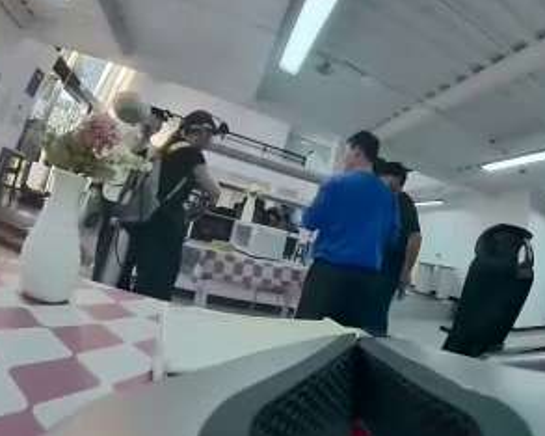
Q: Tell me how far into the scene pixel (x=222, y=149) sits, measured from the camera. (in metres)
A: 3.7
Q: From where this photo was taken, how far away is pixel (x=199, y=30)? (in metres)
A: 2.9
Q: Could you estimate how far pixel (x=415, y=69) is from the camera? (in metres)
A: 2.4
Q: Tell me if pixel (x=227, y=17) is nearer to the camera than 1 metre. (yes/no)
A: No.
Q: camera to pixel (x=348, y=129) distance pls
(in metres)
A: 4.4
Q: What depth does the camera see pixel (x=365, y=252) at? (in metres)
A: 1.4
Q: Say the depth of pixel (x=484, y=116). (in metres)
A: 2.6
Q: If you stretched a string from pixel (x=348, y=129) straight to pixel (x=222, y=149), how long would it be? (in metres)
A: 2.1
